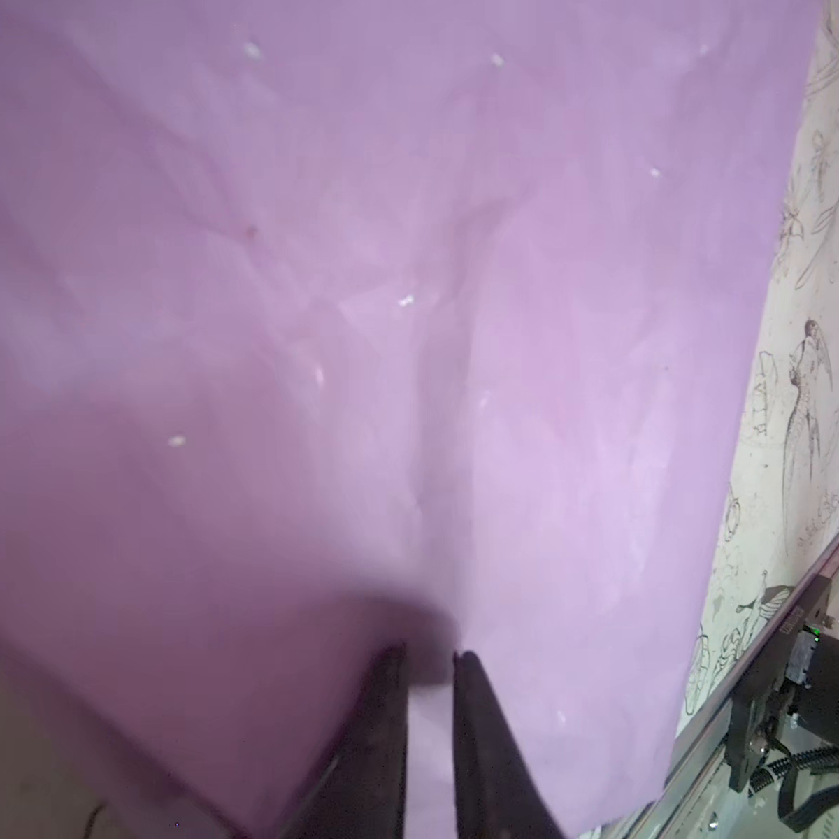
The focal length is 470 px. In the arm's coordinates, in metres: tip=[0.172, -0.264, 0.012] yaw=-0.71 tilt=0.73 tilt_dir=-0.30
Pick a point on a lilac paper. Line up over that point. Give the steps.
Lilac paper: at (274, 307)
Where the gripper would land: (416, 676)
Error right in the image ≈ -0.027 m
Error up in the image ≈ 0.068 m
Image right, in the arm's axes = (cos(yaw), sin(yaw)) = (cos(-0.71), sin(-0.71)) = (0.758, -0.652)
Image up, in the arm's axes = (-sin(yaw), cos(yaw)) = (0.652, 0.758)
Move = error right × image right + error up × image up = -0.027 × (0.758, -0.652) + 0.068 × (0.652, 0.758) = (0.024, 0.069) m
Target = tip + move = (0.172, -0.264) + (0.024, 0.069) = (0.196, -0.195) m
Distance to move = √(0.024² + 0.069²) = 0.073 m
Lined up before the move (within 0.02 m)? 0.073 ≥ 0.02, so no
